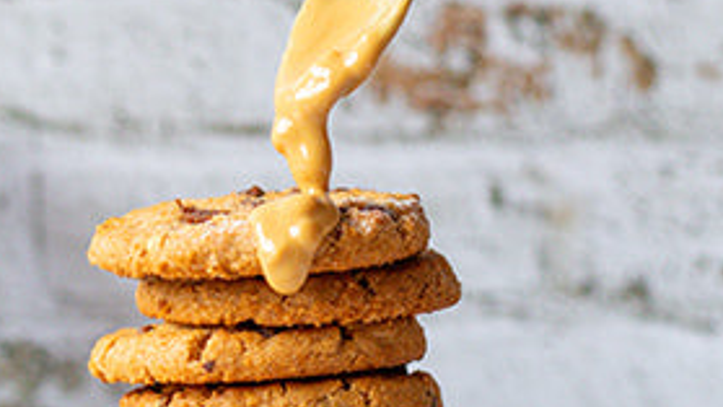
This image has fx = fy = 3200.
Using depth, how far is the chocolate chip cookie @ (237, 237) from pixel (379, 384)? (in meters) 0.041
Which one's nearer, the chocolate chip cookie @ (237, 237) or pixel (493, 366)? chocolate chip cookie @ (237, 237)
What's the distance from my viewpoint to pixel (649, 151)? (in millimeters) 807
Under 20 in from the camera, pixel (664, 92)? no
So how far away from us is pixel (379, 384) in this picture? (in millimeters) 624
